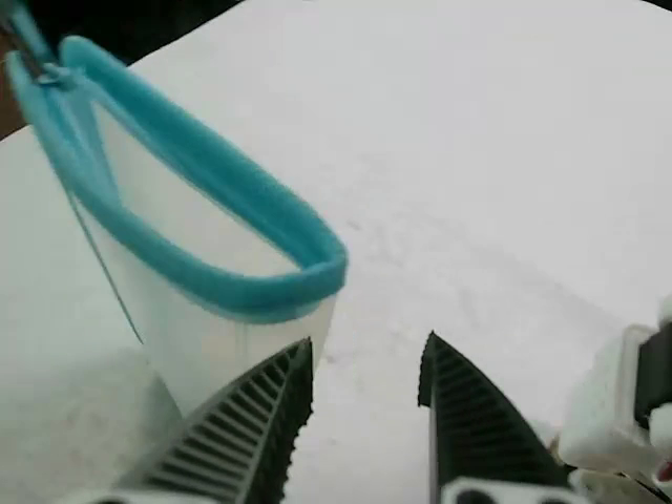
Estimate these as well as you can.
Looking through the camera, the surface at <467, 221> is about 36 cm away.
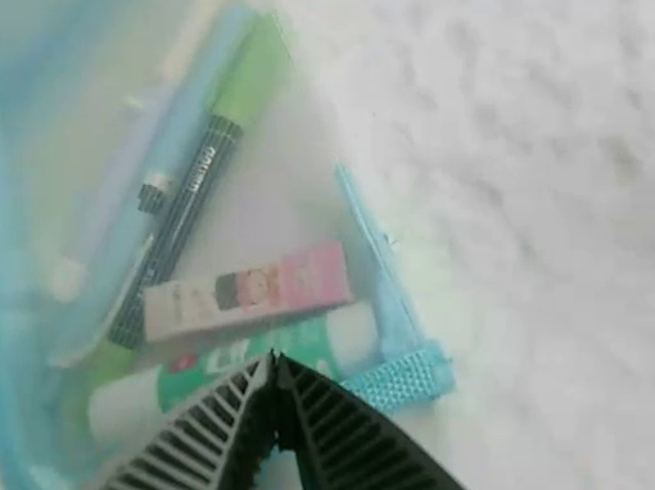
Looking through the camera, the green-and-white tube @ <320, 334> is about 15 cm away.
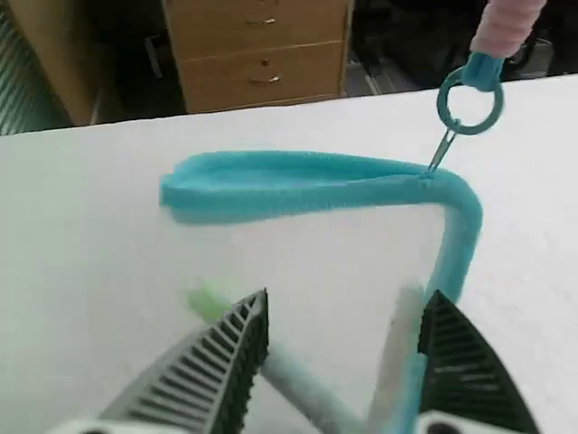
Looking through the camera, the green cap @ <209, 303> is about 34 cm away.
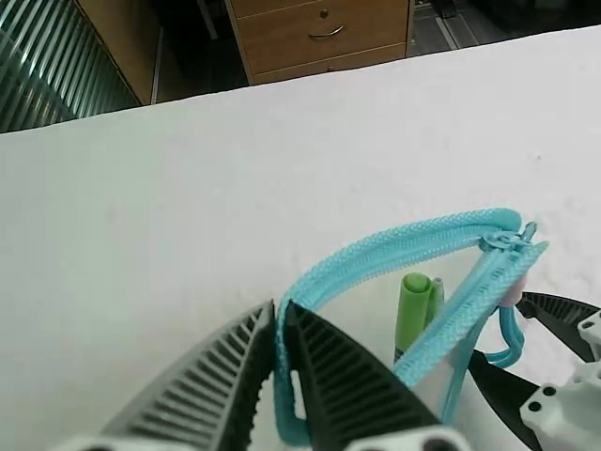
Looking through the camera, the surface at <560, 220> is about 34 cm away.
